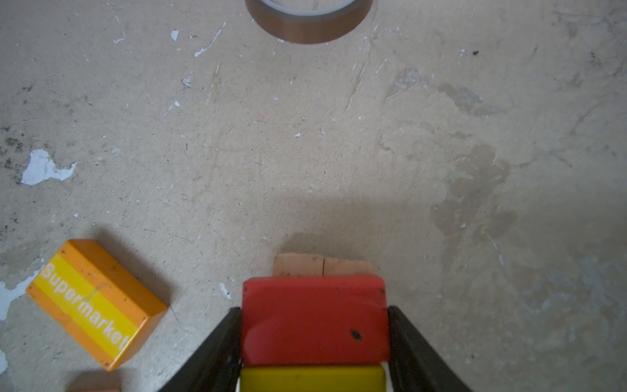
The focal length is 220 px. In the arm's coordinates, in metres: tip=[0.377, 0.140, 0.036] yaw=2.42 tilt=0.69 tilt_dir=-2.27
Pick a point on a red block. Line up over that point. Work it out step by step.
Red block: at (313, 319)
Where the gripper would land: (310, 320)
Error right in the image ≈ 0.001 m
Error up in the image ≈ 0.002 m
Image right, in the arm's axes = (cos(yaw), sin(yaw)) = (cos(2.42), sin(2.42)) = (-0.751, 0.661)
Image up, in the arm's axes = (-sin(yaw), cos(yaw)) = (-0.661, -0.751)
Move = error right × image right + error up × image up = 0.001 × (-0.751, 0.661) + 0.002 × (-0.661, -0.751) = (-0.002, -0.001) m
New position = tip + move = (0.377, 0.140) + (-0.002, -0.001) = (0.375, 0.139) m
Distance to move = √((-0.002)² + (-0.001)²) = 0.002 m
Lined up before moving (within 0.02 m)? 0.002 < 0.02, so yes
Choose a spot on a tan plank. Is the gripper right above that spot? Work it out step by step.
Tan plank: at (320, 266)
Where the gripper would land: (310, 320)
Error right in the image ≈ 0.004 m
Error up in the image ≈ 0.020 m
Image right, in the arm's axes = (cos(yaw), sin(yaw)) = (cos(2.42), sin(2.42)) = (-0.751, 0.661)
Image up, in the arm's axes = (-sin(yaw), cos(yaw)) = (-0.661, -0.751)
Move = error right × image right + error up × image up = 0.004 × (-0.751, 0.661) + 0.020 × (-0.661, -0.751) = (-0.016, -0.012) m
New position = tip + move = (0.377, 0.140) + (-0.016, -0.012) = (0.361, 0.128) m
Distance to move = √((-0.016)² + (-0.012)²) = 0.02000 m
Lined up (within 0.02 m)? 0.02000 ≥ 0.02, so no
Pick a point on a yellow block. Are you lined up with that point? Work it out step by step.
Yellow block: at (312, 378)
Where the gripper would land: (310, 320)
Error right in the image ≈ 0.000 m
Error up in the image ≈ -0.017 m
Image right, in the arm's axes = (cos(yaw), sin(yaw)) = (cos(2.42), sin(2.42)) = (-0.751, 0.661)
Image up, in the arm's axes = (-sin(yaw), cos(yaw)) = (-0.661, -0.751)
Move = error right × image right + error up × image up = 0.000 × (-0.751, 0.661) + (-0.017) × (-0.661, -0.751) = (0.011, 0.013) m
New position = tip + move = (0.377, 0.140) + (0.011, 0.013) = (0.388, 0.153) m
Distance to move = √(0.011² + 0.013²) = 0.017 m
Lined up (within 0.02 m)? 0.017 < 0.02, so yes
